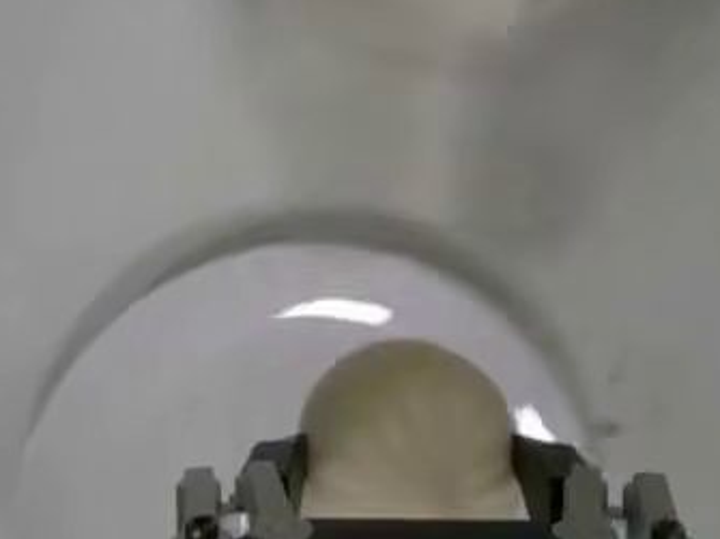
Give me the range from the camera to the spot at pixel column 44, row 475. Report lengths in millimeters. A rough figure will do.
361

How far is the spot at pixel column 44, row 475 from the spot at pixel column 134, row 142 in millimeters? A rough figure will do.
181

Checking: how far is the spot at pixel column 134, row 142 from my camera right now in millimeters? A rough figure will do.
396

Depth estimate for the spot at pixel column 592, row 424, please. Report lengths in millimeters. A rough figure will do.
415

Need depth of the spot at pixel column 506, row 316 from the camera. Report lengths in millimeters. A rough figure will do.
412

